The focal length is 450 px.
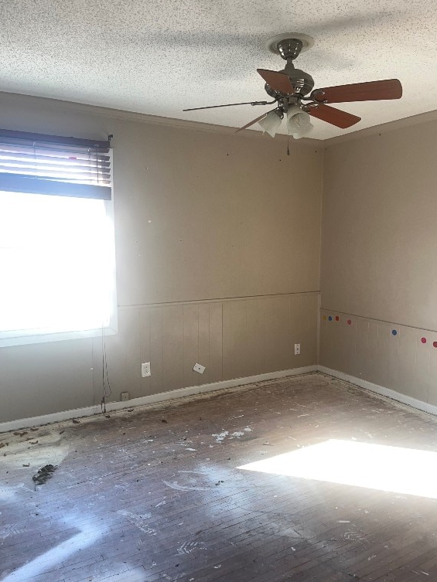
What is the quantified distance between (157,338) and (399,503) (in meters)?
2.35

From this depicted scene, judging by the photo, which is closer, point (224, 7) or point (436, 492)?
point (224, 7)

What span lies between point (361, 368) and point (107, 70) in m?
3.52

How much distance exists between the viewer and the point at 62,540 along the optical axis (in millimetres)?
2231

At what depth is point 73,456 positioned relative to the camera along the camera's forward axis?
3093mm

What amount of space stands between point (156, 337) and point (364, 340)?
6.83 feet

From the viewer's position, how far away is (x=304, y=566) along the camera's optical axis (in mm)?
2062

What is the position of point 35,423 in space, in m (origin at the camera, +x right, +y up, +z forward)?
(-1.46, -1.05, 3.56)

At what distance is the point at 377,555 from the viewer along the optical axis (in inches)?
83.9

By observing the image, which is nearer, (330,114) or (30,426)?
(330,114)

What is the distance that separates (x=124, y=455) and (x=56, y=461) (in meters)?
0.46

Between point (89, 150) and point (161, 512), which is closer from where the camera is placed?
point (161, 512)

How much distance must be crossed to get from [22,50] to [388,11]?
77.8 inches

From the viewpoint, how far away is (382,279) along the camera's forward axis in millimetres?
4290

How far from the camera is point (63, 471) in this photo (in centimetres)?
290

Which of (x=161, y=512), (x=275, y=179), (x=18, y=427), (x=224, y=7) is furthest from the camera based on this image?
(x=275, y=179)

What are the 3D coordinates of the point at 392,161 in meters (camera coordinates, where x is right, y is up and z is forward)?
(1.60, 1.20, 4.11)

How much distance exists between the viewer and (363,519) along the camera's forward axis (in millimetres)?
2402

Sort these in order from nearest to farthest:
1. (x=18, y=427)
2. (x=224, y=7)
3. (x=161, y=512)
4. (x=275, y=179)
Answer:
1. (x=224, y=7)
2. (x=161, y=512)
3. (x=18, y=427)
4. (x=275, y=179)

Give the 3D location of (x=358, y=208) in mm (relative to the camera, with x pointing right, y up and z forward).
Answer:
(1414, 836, 4505)

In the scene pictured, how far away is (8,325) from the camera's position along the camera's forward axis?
137 inches

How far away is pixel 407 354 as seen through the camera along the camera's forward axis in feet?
13.3

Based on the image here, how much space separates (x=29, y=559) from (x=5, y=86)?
2.98 meters
